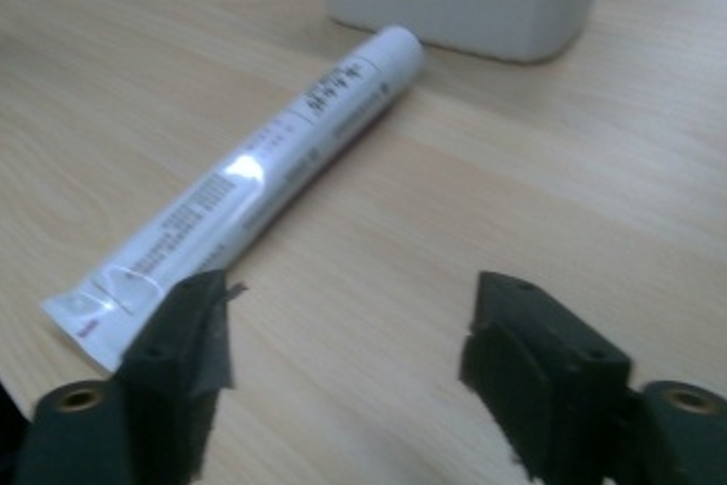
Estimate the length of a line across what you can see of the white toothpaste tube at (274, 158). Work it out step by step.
Physical size ~ 19.3 cm
Edges: (76, 338), (411, 35)
Size in pixels = sqrt((411 - 76)**2 + (338 - 35)**2) = 452 px
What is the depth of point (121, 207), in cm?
22.8
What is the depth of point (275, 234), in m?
0.203
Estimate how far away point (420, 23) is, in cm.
26.0
